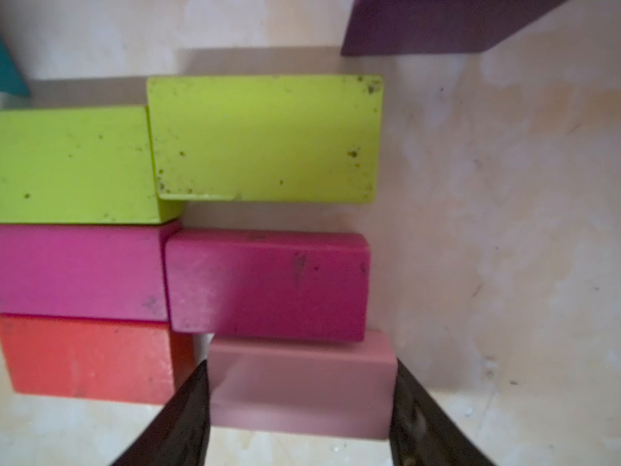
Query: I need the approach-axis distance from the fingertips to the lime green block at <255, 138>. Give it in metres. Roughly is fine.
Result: Around 0.01m.
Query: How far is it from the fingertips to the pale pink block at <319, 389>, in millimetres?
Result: Around 18mm.
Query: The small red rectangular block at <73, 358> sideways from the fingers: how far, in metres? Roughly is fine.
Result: Left: 0.07m.
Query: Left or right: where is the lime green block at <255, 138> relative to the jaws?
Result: Left.
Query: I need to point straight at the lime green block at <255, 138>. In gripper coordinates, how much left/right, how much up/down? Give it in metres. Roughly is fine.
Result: Left: 0.01m and up: 0.08m.
